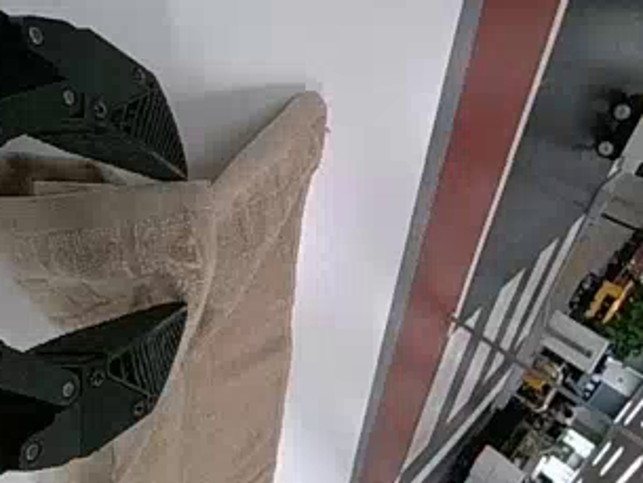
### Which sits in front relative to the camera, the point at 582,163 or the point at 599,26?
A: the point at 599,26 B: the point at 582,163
A

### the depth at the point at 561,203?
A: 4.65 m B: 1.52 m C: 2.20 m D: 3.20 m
A

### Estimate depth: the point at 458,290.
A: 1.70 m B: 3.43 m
B

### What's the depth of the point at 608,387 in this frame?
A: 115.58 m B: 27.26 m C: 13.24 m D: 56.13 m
C

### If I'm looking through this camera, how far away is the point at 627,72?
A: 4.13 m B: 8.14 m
A

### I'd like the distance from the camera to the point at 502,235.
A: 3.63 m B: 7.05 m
A

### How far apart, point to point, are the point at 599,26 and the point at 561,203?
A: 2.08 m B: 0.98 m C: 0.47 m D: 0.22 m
A

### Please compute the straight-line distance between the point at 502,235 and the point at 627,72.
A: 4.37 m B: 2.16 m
B

